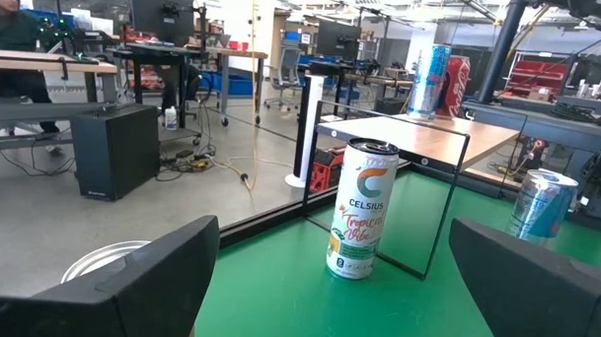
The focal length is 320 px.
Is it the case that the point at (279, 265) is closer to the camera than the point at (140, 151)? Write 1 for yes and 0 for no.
1
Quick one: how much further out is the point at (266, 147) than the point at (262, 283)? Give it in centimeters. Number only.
306.5
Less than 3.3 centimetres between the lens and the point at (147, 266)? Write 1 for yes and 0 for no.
0
